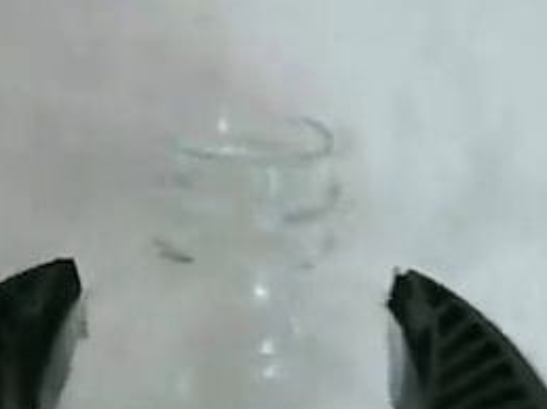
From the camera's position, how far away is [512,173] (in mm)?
146

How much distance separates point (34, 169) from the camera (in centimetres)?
14.0

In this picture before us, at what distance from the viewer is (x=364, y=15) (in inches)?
5.38

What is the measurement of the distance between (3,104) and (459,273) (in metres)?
0.074

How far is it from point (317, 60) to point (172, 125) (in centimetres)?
2.3

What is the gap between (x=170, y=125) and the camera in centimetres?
14.0

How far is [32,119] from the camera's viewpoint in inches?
5.41

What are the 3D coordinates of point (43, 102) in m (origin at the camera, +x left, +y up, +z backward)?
(0.034, 0.015, -0.137)

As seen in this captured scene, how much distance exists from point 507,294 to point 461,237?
12 millimetres

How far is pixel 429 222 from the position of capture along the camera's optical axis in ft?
0.485

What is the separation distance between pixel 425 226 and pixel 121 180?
0.047 metres

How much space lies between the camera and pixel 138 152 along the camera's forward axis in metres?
0.141

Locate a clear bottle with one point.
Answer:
(243, 325)

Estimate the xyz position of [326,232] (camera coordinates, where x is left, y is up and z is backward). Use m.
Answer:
(-0.008, -0.004, -0.147)

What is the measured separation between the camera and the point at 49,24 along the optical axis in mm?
133
